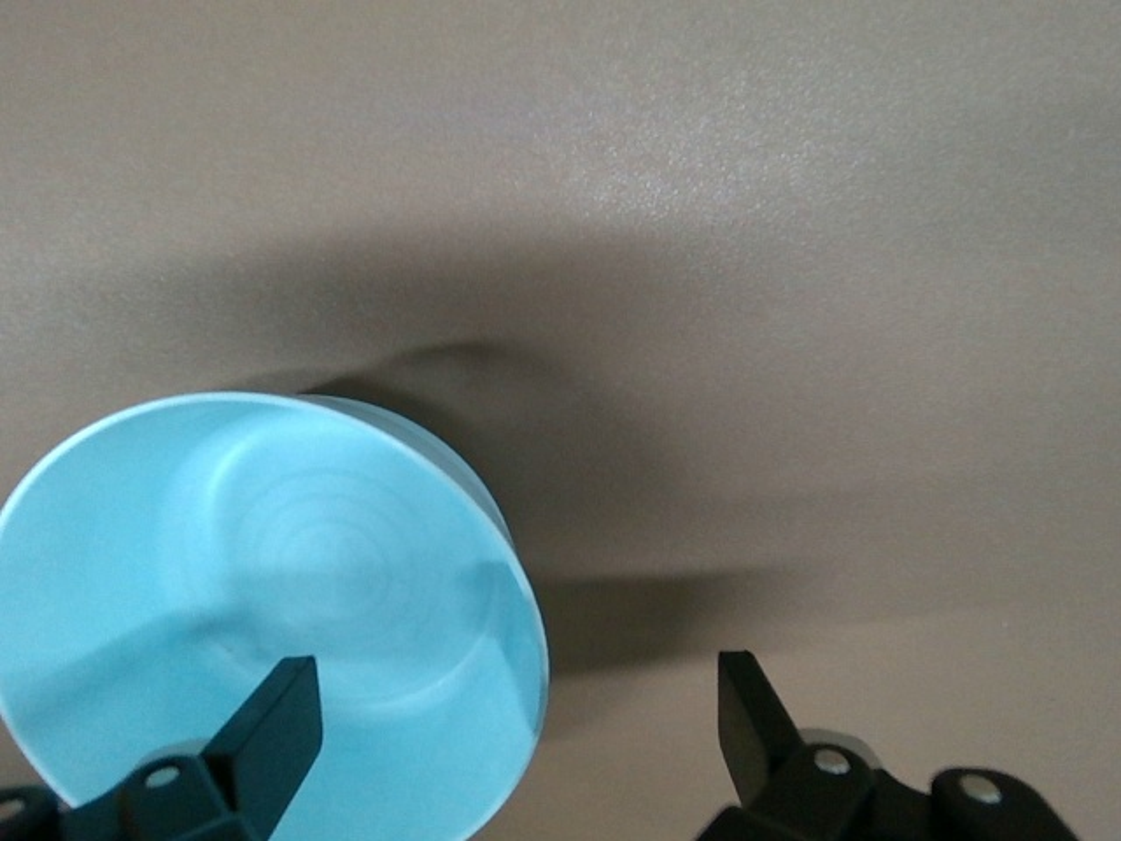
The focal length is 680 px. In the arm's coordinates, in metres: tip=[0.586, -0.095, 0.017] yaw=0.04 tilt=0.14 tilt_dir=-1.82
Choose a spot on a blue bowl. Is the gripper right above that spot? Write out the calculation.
Blue bowl: at (265, 594)
Spot straight below the gripper: (520, 670)
Error right in the picture ~ -0.073 m
Error up in the picture ~ 0.006 m
Picture right, in the arm's axes = (cos(yaw), sin(yaw)) = (cos(0.04), sin(0.04)) = (0.999, 0.040)
Picture up, in the arm's axes = (-sin(yaw), cos(yaw)) = (-0.040, 0.999)
Move = error right * picture right + error up * picture up = -0.073 * (0.999, 0.040) + 0.006 * (-0.040, 0.999) = (-0.073, 0.003) m
New position = tip + move = (0.586, -0.095) + (-0.073, 0.003) = (0.513, -0.092) m
Distance to move = sqrt((-0.073)**2 + 0.003**2) = 0.073 m
Lined up (within 0.02 m)? 0.073 >= 0.02, so no
